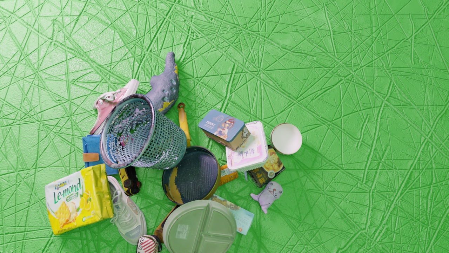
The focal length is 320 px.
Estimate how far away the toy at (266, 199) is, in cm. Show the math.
Endpoints: (259, 203), (281, 185)
Real size ≈ 9.6 cm
Size in the image = √((281 − 259)² + (203 − 185)²) = 28 px
Distance from the camera = focal length × real size ÷ size in the image = 320 × 9.6 ÷ 28 = 109.7 cm
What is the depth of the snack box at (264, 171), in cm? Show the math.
Endpoints: (251, 178), (278, 156)
Real size ≈ 12.1 cm
Size in the image = √((278 − 251)² + (178 − 156)²) = 35 px
Distance from the camera = focal length × real size ÷ size in the image = 320 × 12.1 ÷ 35 = 110.6 cm
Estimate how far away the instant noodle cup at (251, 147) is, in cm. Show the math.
Endpoints: (246, 123), (246, 171)
Real size ≈ 15.8 cm
Size in the image = 171 − 123 = 48 px
Distance from the camera = focal length × real size ÷ size in the image = 320 × 15.8 ÷ 48 = 105.3 cm
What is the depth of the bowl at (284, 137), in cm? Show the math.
Endpoints: (270, 139), (302, 139)
Real size ≈ 11.4 cm
Size in the image = 302 − 270 = 32 px
Distance from the camera = focal length × real size ÷ size in the image = 320 × 11.4 ÷ 32 = 114.0 cm
